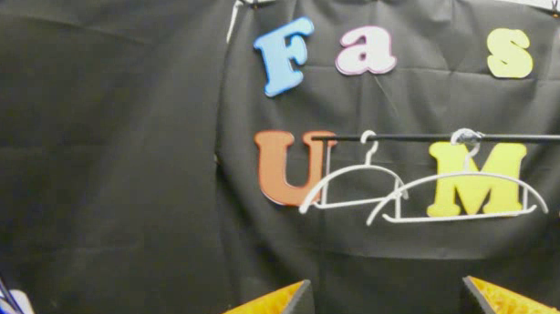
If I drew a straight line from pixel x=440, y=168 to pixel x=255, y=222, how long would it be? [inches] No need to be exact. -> 28 in
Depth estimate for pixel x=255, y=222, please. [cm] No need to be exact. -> 111 cm
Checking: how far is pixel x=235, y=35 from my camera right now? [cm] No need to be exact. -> 115 cm
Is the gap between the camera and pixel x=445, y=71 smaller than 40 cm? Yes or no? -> no
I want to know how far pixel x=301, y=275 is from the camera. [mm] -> 1056 mm
